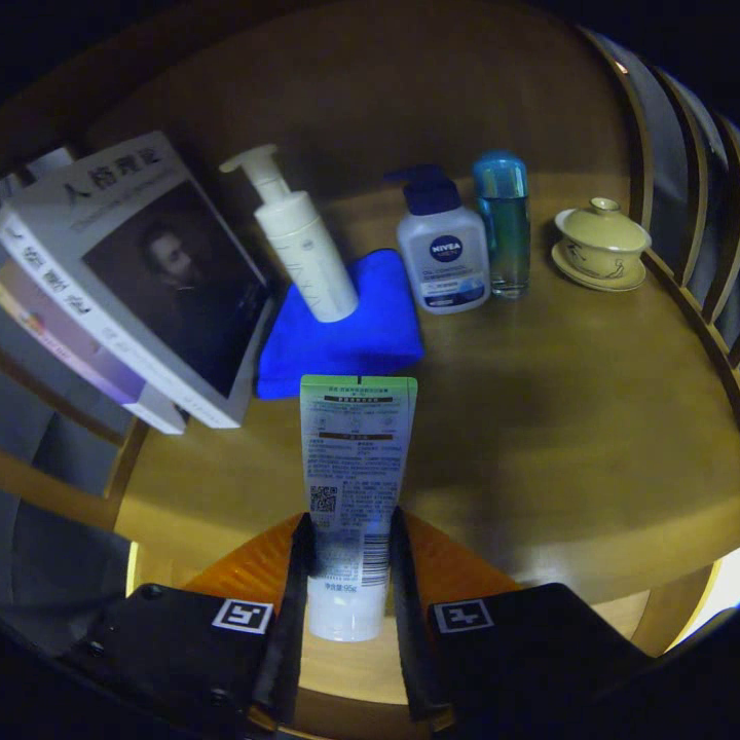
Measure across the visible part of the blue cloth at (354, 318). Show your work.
Actual size ~ 12.4 cm
Edges: (268, 341), (413, 304)
Size in the image = sqrt((413 - 268)**2 + (341 - 304)**2) = 150 px
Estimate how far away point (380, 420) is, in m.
0.119
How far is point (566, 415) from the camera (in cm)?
18.4
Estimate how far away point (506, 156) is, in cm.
14.7
